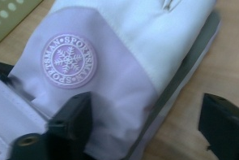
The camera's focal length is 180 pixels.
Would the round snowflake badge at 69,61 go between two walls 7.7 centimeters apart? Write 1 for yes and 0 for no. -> 1
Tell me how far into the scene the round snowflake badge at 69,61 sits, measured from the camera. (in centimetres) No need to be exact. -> 10
